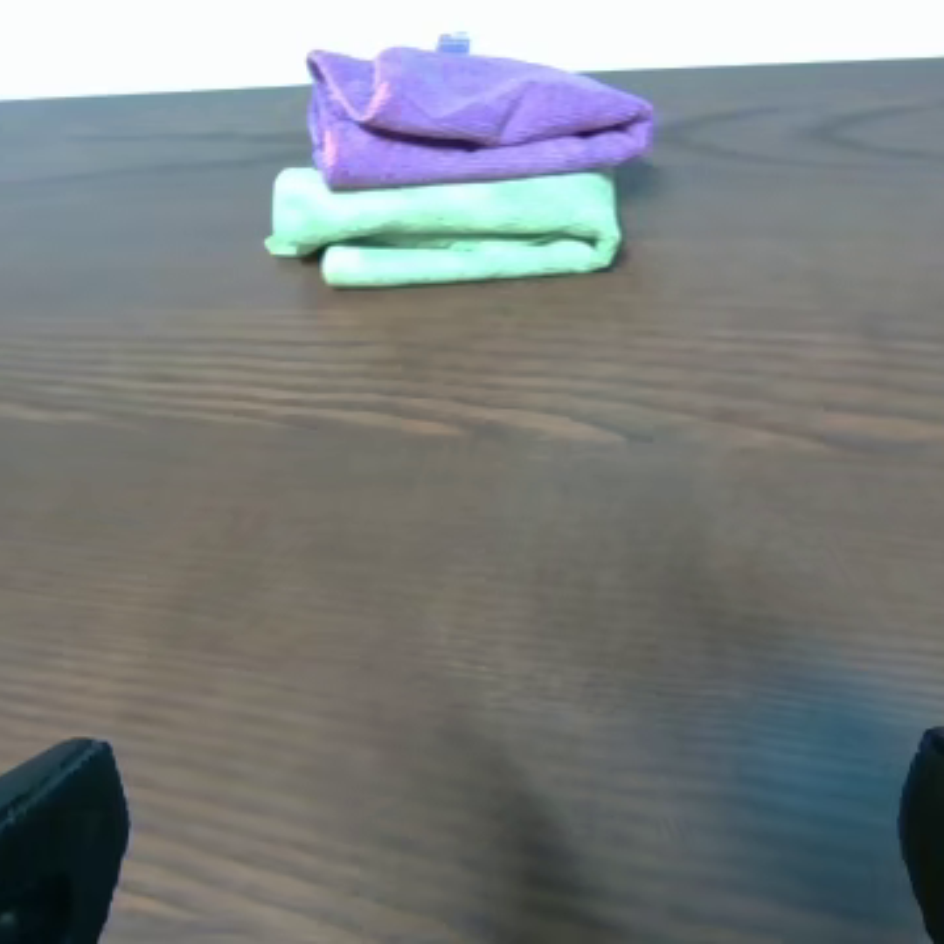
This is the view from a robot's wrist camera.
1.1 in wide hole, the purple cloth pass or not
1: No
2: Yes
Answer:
1: No
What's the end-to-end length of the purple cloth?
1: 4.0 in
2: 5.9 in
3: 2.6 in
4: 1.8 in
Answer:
2: 5.9 in
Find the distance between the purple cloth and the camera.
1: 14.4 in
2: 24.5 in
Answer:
1: 14.4 in
